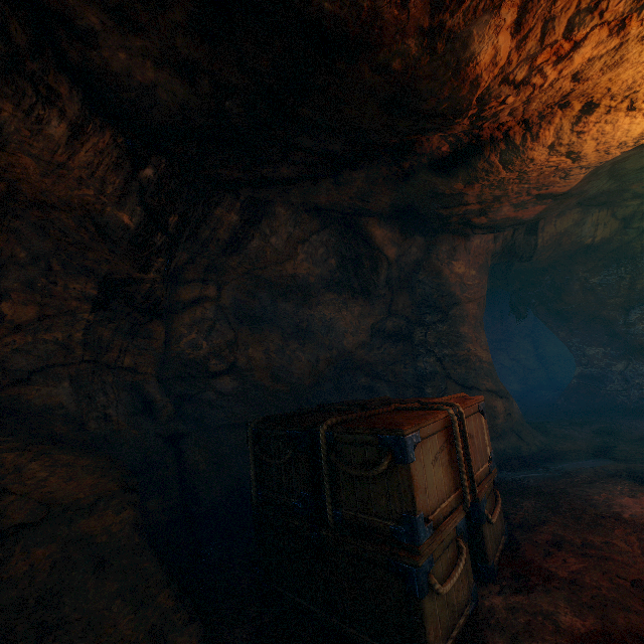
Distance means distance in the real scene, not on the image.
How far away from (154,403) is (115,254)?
2.46 m

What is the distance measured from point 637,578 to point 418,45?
5.03m

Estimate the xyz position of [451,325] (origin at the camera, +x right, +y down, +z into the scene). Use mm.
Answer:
(3013, 82, 7504)

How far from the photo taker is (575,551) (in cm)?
350

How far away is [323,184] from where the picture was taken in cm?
523

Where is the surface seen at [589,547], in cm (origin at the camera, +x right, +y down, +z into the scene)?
(295, 249, 355)

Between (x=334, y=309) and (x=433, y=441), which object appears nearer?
(x=433, y=441)

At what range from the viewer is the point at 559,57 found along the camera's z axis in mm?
2594

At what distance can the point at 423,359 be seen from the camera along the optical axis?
7805mm

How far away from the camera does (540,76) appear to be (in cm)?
272

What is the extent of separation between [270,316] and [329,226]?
222cm

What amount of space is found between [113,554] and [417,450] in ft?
9.36

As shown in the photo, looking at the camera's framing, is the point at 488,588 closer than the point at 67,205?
Yes

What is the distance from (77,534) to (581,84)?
608 centimetres

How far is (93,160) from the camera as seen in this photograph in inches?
133

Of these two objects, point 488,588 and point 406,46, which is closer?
point 406,46

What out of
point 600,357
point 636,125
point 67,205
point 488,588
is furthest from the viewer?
point 600,357

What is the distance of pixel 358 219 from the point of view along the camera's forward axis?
6.46 metres

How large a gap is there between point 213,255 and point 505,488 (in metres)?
6.19

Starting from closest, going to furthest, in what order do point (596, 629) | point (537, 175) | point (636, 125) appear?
1. point (596, 629)
2. point (636, 125)
3. point (537, 175)

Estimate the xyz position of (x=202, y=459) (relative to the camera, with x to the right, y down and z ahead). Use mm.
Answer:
(-1908, 2198, 5152)

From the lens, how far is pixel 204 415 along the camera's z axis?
19.8 feet

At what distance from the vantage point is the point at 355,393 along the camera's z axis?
25.7 feet
